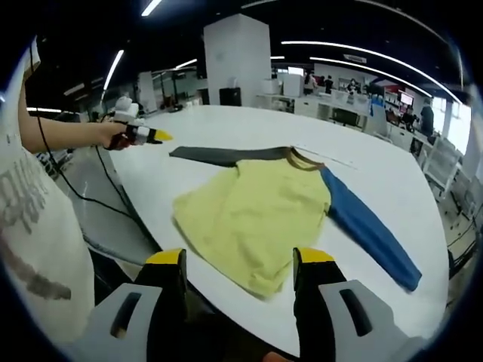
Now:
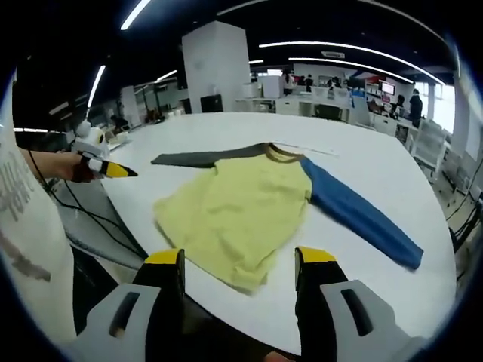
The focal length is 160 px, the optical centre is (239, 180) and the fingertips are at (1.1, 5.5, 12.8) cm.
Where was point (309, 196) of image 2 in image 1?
[328, 209]
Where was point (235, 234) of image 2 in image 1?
[256, 240]
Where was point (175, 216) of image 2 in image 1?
[195, 215]
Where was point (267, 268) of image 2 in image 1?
[284, 277]
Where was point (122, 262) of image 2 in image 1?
[134, 261]
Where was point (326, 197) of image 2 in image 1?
[343, 212]
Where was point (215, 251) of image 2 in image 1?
[234, 256]
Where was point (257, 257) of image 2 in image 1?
[276, 266]
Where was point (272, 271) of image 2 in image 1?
[287, 280]
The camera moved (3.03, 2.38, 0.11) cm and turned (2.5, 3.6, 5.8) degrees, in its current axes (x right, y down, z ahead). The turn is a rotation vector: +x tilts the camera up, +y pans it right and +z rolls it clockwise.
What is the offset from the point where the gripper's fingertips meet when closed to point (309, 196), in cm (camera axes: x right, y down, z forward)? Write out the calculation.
Same point in image 1: (328, 209)
Lens distortion: too large to triangulate
Depth ≈ 31.3 cm
Right of the camera ≈ 14.8 cm
Down from the camera ≈ 3.3 cm
From the fingertips = (right, down, depth) - fingertips = (14.8, 3.3, 31.3) - (1.1, 5.5, 12.8) = (13.7, -2.2, 18.5) cm
Between the fingers? no
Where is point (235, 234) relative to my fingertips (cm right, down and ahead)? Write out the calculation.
Same point in image 1: (256, 240)
Lens distortion: too large to triangulate
Depth ≈ 26.9 cm
Right of the camera ≈ -0.6 cm
Down from the camera ≈ 9.4 cm
From the fingertips = (right, down, depth) - fingertips = (-0.6, 9.4, 26.9) - (1.1, 5.5, 12.8) = (-1.7, 3.9, 14.1) cm
Between the fingers? no
